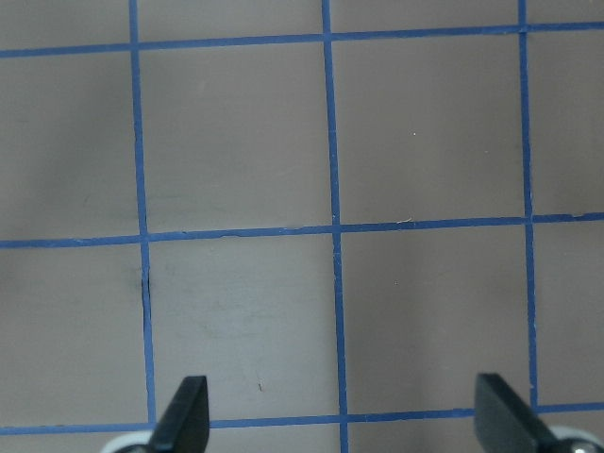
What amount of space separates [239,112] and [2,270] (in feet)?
1.17

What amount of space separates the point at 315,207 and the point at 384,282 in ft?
0.42

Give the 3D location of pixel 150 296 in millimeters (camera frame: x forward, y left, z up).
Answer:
(545, 194, -89)

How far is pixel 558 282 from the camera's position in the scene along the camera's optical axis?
0.54 m

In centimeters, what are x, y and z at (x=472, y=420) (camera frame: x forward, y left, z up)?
(54.5, -20.8, -24.4)

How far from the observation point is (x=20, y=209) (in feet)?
1.78

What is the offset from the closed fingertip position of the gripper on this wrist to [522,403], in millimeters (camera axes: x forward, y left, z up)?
(-37, -50, 8)

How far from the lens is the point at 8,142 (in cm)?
54.3

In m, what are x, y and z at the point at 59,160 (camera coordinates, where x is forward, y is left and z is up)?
(0.543, 0.307, 0.081)

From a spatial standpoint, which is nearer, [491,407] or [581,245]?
[491,407]

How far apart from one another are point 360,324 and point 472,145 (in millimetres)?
261

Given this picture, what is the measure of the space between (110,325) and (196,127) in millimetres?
269

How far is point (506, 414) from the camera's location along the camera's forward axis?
122mm

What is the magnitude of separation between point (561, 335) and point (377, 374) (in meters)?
0.23

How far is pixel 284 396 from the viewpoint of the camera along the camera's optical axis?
1.792ft

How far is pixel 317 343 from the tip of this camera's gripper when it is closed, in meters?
0.40

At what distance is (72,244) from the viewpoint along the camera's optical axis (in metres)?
0.54

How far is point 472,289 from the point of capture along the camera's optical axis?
54.3 cm

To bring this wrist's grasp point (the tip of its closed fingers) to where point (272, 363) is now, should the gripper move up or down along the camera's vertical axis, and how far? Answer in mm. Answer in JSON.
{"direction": "down", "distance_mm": 114}

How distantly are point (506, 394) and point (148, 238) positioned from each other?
489 millimetres

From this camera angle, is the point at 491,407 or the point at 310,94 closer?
the point at 491,407

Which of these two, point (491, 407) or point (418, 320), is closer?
point (491, 407)

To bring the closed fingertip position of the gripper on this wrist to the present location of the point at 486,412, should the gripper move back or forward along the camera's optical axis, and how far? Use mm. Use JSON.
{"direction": "back", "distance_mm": 24}

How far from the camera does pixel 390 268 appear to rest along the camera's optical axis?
54.3 centimetres

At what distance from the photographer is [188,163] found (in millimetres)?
542
